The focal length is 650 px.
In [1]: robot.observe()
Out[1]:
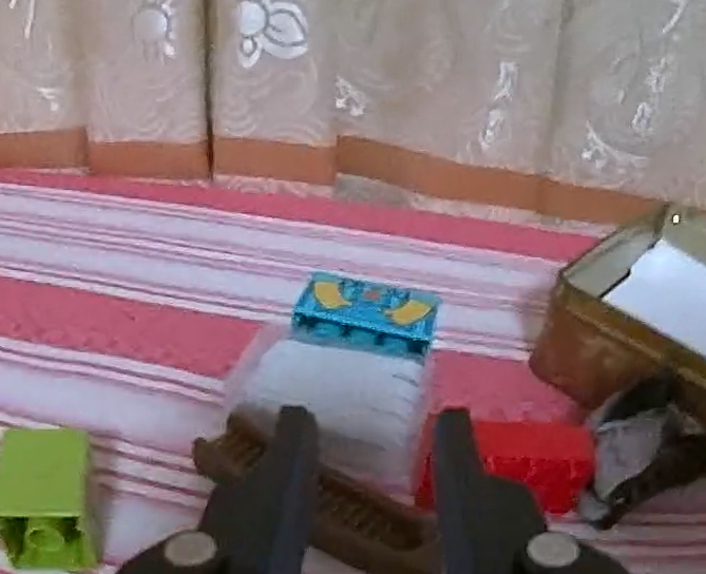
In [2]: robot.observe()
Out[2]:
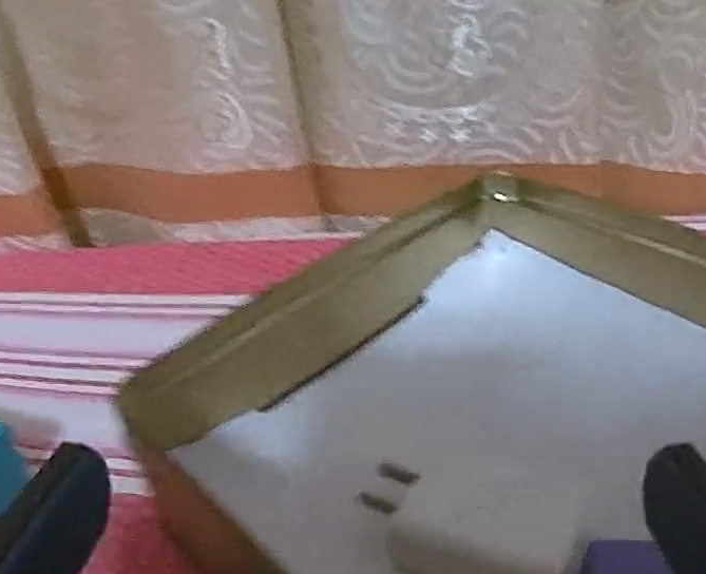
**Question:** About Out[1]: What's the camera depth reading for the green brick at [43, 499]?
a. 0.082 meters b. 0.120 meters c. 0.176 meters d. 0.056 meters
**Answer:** c. 0.176 meters

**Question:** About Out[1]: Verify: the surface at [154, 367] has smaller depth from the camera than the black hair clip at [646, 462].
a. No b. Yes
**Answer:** a. No

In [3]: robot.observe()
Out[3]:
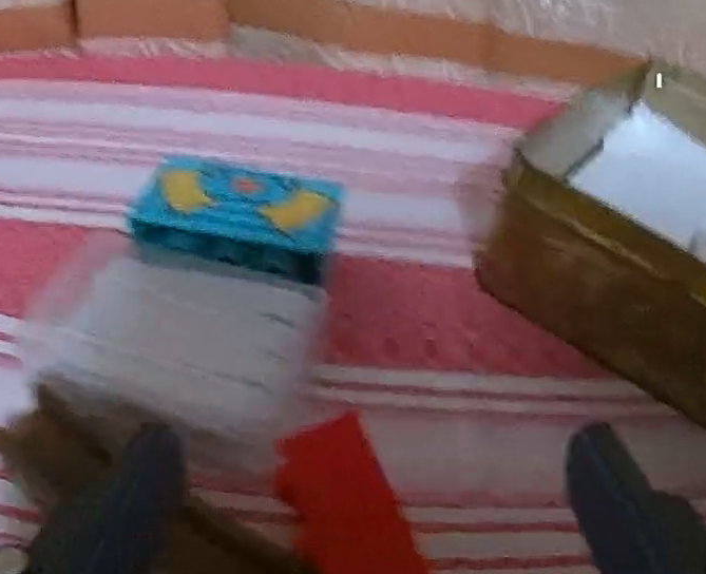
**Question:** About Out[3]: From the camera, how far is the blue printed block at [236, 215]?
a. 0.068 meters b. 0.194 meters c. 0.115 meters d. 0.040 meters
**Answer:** b. 0.194 meters

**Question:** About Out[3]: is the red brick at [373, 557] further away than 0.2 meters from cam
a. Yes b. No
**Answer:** b. No

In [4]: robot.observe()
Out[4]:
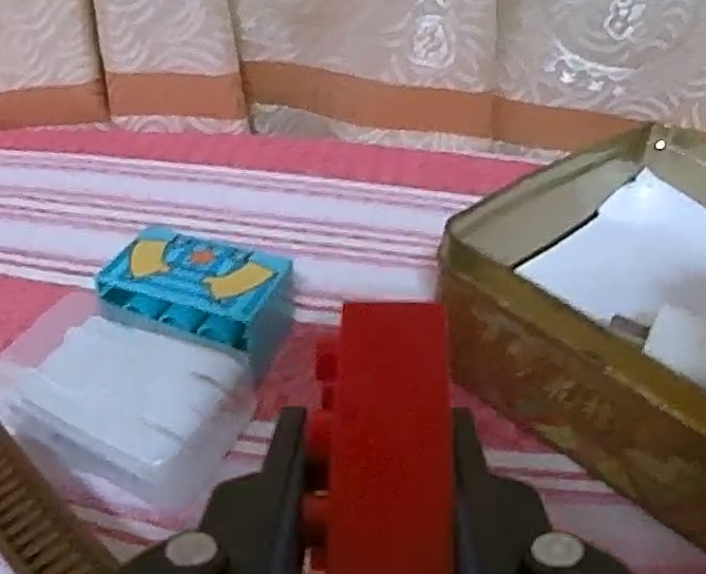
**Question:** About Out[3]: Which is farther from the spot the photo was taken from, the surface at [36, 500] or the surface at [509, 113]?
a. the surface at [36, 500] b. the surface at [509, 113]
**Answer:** b. the surface at [509, 113]

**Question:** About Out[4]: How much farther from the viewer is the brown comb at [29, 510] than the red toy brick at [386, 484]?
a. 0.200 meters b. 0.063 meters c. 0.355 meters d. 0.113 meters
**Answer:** b. 0.063 meters

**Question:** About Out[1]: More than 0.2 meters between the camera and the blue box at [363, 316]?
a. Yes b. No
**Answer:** a. Yes

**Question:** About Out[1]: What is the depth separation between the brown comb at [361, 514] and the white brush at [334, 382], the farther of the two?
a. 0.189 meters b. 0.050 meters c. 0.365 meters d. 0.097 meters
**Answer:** b. 0.050 meters

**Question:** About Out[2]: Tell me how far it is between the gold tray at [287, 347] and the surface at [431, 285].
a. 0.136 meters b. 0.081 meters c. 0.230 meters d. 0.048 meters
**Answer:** b. 0.081 meters

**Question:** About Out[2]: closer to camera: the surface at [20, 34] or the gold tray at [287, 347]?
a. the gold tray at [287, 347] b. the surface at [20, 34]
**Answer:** a. the gold tray at [287, 347]

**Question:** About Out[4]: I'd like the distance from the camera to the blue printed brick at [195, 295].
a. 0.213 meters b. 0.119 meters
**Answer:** a. 0.213 meters

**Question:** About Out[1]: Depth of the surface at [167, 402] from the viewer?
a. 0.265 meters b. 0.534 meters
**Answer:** a. 0.265 meters

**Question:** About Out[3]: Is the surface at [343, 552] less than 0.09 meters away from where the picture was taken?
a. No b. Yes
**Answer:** a. No

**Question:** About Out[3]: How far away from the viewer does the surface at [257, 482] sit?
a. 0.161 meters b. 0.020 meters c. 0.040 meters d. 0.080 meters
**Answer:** a. 0.161 meters

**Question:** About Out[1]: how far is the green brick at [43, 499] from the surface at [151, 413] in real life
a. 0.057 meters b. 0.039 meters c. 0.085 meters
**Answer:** c. 0.085 meters

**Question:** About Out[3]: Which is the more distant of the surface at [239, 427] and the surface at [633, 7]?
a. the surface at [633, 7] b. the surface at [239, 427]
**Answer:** a. the surface at [633, 7]

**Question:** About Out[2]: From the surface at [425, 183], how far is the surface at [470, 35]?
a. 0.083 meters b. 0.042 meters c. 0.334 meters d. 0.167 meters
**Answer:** a. 0.083 meters

